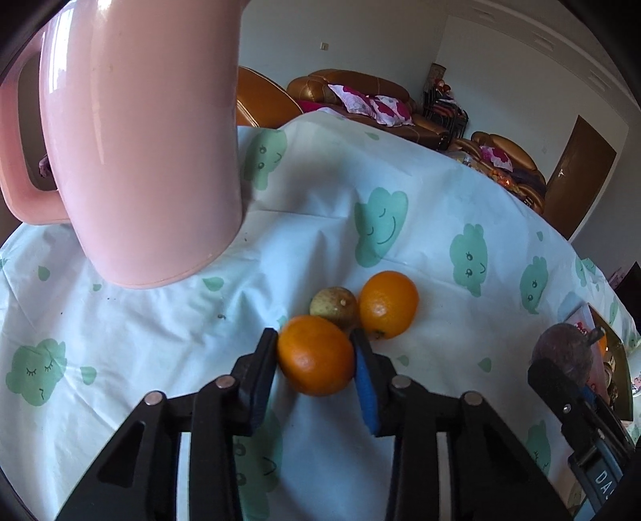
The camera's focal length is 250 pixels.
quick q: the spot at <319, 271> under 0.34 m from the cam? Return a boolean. True
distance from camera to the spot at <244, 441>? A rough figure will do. Approximately 9 cm.
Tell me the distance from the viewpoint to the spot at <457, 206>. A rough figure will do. Approximately 19 cm.
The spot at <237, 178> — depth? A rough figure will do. Approximately 17 cm.
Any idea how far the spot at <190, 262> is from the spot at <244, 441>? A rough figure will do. Approximately 11 cm.
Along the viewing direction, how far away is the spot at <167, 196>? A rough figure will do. Approximately 11 cm.
